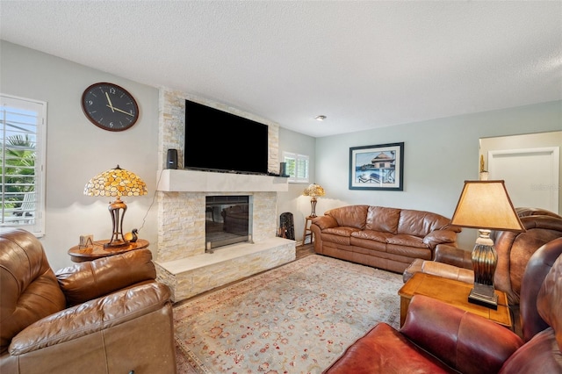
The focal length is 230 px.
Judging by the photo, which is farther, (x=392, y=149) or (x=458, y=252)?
(x=392, y=149)

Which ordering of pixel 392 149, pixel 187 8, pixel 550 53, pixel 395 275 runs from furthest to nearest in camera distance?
1. pixel 392 149
2. pixel 395 275
3. pixel 550 53
4. pixel 187 8

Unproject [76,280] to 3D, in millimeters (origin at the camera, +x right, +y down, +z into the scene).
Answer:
(-1359, 623, 1528)

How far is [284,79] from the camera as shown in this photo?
261 centimetres

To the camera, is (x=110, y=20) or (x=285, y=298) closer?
(x=110, y=20)

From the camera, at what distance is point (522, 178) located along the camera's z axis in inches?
150

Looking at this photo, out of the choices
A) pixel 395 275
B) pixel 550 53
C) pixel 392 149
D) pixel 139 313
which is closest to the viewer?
pixel 139 313

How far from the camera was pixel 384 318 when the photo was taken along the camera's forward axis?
7.29 ft

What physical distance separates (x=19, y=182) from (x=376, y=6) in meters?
3.24

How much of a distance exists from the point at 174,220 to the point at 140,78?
1.72 m

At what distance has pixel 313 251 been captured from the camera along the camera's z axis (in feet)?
14.8

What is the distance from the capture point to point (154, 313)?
1.19 m

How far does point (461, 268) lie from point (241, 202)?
9.68 feet

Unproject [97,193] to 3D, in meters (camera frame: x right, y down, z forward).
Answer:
(-1.65, 0.06, 2.06)

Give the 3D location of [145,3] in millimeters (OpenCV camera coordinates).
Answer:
(-915, -1241, 1548)

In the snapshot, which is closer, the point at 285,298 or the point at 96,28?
the point at 96,28

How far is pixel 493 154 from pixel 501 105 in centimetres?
109

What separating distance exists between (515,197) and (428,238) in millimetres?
1970

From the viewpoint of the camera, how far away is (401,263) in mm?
3420

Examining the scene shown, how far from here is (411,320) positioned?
1266 mm

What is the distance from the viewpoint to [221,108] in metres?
3.43

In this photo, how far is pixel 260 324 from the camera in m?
2.10

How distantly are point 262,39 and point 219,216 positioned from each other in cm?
249
